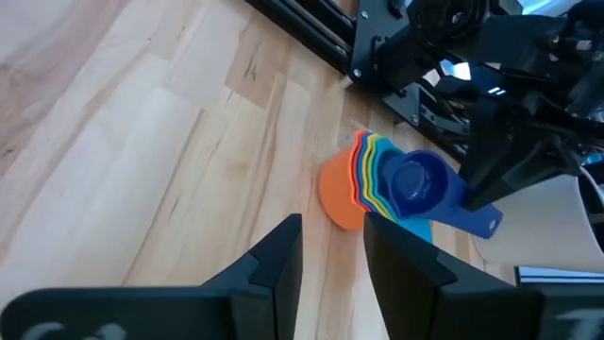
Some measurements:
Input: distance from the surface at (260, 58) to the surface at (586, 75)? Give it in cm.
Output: 25.5 cm.
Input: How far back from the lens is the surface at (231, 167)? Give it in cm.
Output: 24.5 cm.
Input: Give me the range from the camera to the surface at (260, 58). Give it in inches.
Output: 11.9 in.
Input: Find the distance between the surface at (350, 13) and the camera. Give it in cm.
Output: 42.3 cm.
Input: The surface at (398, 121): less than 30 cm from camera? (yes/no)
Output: No.
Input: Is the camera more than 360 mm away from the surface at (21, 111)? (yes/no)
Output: No.
